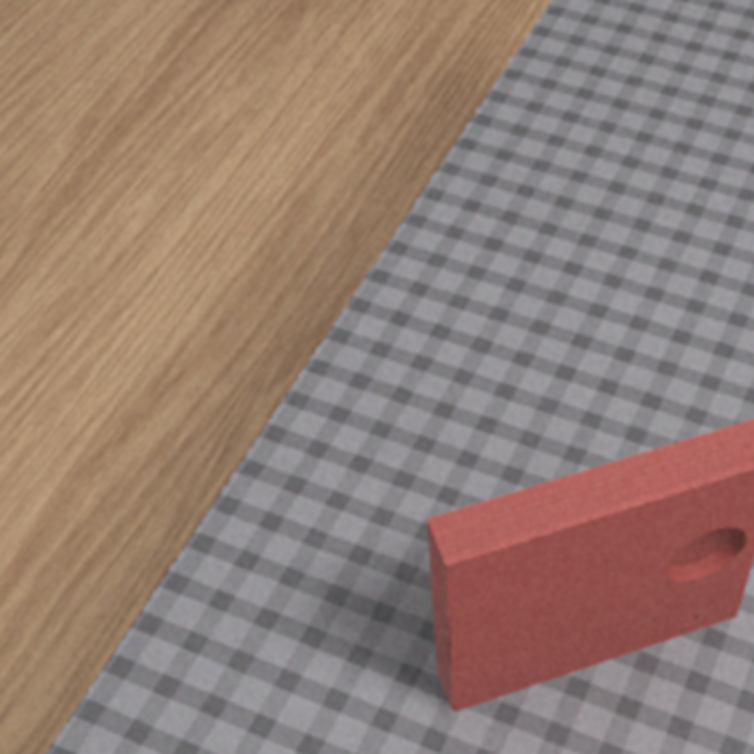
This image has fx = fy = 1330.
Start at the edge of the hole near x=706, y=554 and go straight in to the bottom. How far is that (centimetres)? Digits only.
0.9
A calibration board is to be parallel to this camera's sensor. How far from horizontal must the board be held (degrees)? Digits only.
40
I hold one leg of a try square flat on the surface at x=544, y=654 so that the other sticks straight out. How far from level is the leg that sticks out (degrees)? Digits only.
0
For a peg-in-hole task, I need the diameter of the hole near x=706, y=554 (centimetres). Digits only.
4.1
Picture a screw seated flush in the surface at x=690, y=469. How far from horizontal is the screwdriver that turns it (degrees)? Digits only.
90
